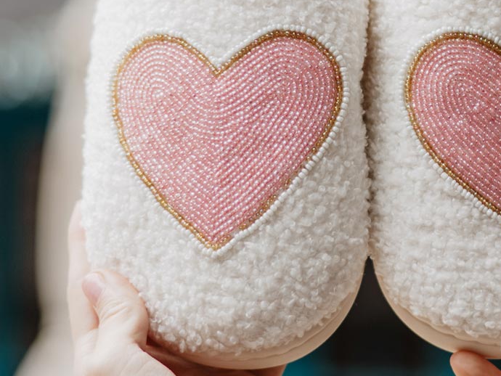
Give the depth of the pink beaded heart at (224, 125) relative to the camera. Reply in plain English.
=> I'd say 46 centimeters.
Check: the fuzzy white slipper at (231, 74) nearer than 100 centimeters to camera?
=> Yes
Distance of pixel (465, 68) from the lens? Reply in plain English.
=> Its depth is about 48 centimeters.
Give the depth of pixel (283, 148) relative to the camera. Reply in plain English.
=> The depth is 46 centimeters.
Find the distance between pixel (183, 11) and the camera. Reply in plain English.
=> I'd say 47 centimeters.
